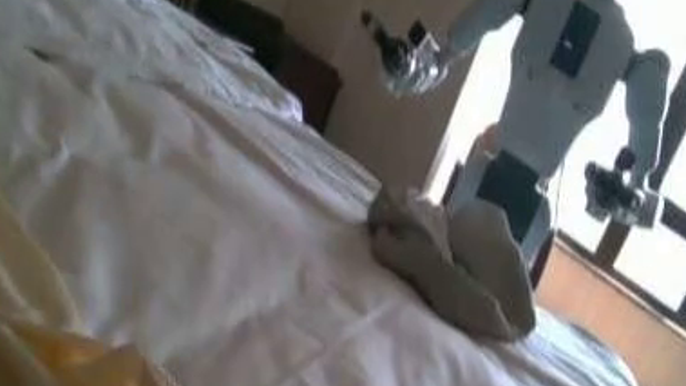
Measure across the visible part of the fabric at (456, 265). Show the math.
True size ≈ 29.0 cm
Edges: (373, 252), (527, 276)
Size in the image = sqrt((527 - 373)^2 + (276 - 252)^2) = 156 px
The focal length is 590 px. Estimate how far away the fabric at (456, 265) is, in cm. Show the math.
Depth = focal length * true size / size in the image = 590 * 29.0 / 156 = 109.7 cm
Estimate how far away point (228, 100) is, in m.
1.345
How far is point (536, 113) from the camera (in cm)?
162.6
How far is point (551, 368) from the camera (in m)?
1.019
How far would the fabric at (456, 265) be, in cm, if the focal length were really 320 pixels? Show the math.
Depth = focal length * true size / size in the image = 320 * 29.0 / 156 = 59.5 cm
